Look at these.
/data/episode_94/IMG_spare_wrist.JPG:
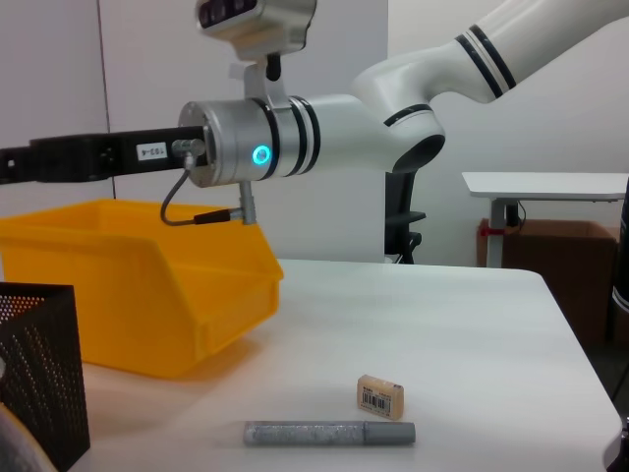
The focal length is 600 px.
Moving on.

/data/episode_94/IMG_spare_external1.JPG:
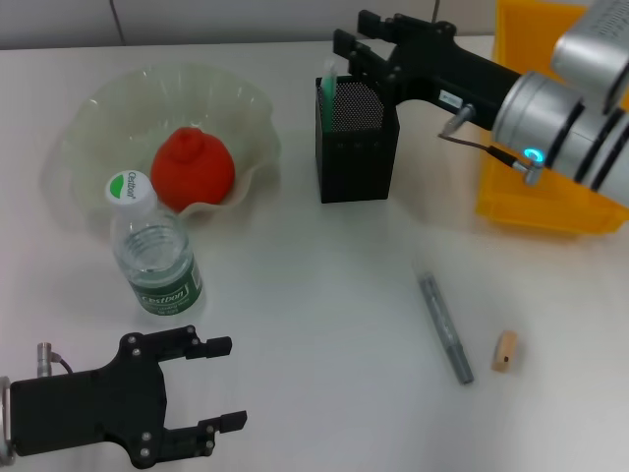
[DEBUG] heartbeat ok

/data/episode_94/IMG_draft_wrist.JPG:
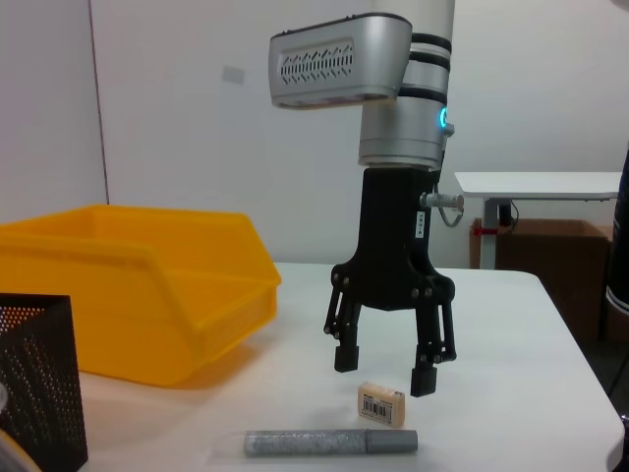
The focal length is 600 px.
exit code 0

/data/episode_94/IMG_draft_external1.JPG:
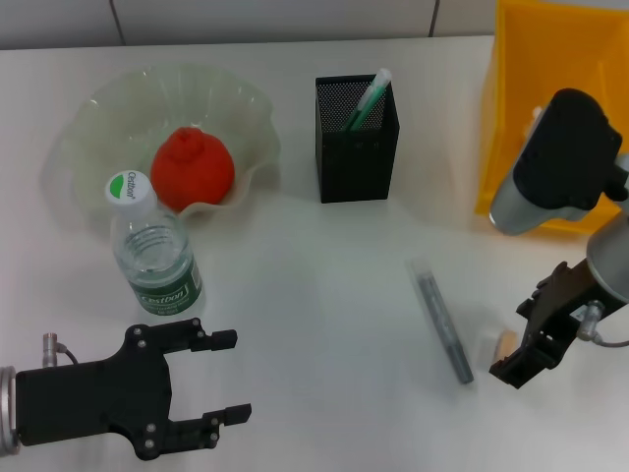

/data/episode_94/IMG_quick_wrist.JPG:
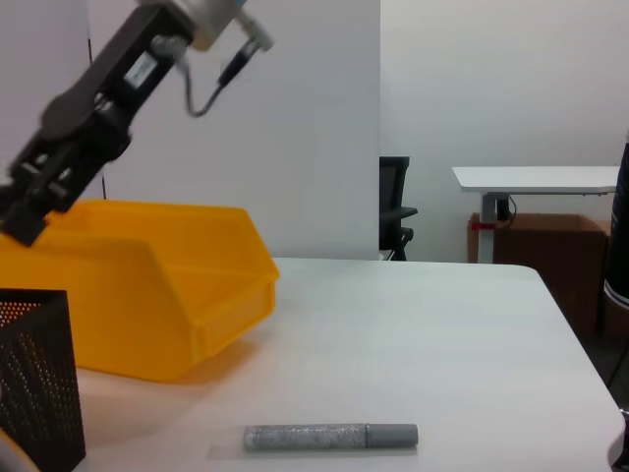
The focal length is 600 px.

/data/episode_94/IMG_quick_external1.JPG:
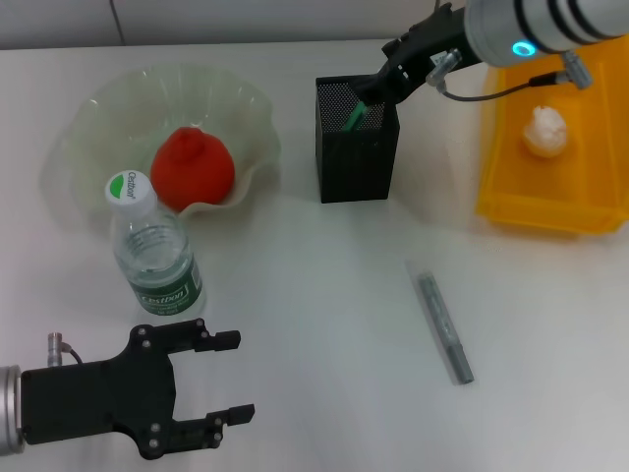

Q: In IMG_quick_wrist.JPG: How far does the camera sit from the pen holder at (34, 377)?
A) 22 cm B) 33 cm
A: B)
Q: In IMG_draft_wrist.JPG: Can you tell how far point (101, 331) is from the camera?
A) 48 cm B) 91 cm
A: A)
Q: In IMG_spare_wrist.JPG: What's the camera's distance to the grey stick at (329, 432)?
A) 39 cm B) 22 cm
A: A)
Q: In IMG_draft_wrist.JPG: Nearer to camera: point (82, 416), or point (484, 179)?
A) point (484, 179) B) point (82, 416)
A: B)
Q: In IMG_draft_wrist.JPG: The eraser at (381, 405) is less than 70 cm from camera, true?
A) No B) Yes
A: B)
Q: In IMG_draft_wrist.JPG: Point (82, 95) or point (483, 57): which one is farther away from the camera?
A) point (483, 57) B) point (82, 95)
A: A)
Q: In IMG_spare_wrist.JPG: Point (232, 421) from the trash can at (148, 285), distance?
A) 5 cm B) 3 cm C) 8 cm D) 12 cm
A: D)
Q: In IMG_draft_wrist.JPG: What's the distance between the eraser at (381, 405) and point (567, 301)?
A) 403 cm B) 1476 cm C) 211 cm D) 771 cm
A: C)
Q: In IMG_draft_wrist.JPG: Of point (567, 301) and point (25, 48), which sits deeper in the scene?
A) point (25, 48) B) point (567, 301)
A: B)
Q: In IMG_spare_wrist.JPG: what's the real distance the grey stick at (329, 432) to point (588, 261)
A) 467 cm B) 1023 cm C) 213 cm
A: C)
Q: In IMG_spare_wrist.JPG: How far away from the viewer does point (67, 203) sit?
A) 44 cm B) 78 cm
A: B)
